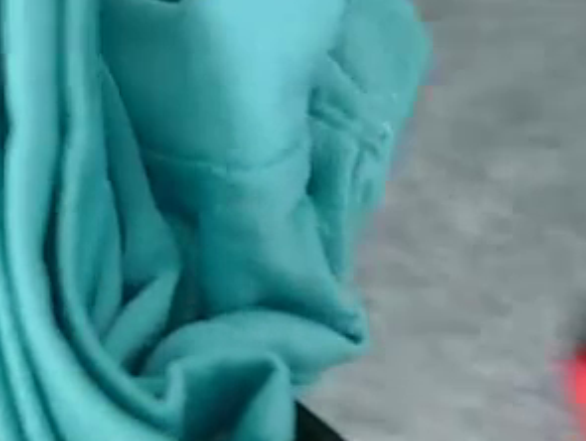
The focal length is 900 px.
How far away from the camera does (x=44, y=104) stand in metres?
0.093

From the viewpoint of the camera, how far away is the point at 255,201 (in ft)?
0.374

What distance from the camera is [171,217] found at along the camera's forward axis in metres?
0.119

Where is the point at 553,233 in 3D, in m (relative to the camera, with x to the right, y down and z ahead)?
(0.055, 0.003, 0.197)

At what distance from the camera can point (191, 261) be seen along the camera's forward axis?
11.9 centimetres

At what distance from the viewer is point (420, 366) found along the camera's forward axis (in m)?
0.210

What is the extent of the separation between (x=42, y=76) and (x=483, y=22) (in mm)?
108

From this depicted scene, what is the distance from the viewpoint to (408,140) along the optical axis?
18.9 cm

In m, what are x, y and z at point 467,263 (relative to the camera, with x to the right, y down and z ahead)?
(0.038, 0.009, 0.200)

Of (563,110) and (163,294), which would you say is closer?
(163,294)

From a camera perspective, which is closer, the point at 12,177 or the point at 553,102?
the point at 12,177

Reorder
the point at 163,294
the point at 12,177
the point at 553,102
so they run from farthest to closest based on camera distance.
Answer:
the point at 553,102 → the point at 163,294 → the point at 12,177

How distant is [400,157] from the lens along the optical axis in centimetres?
19.0

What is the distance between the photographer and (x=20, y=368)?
9.3 centimetres

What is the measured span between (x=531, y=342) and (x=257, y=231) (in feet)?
0.367

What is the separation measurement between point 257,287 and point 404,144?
80mm

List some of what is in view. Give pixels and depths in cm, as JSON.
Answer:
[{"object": "teal shirt", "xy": [169, 298], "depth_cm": 11.5}]

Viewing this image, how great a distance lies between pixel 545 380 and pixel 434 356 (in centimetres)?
2.6
